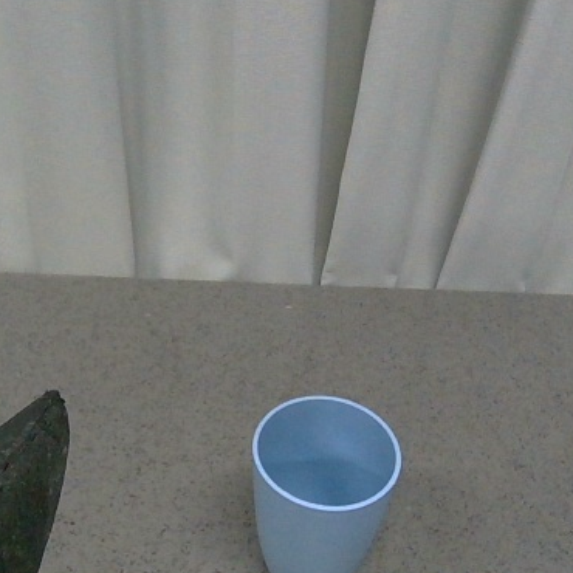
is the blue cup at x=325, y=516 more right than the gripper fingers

Yep.

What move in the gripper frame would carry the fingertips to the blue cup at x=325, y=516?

Right by 2.1cm, down by 17.0cm and forward by 12.9cm.

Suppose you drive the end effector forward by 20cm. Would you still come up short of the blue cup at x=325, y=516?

Nope.

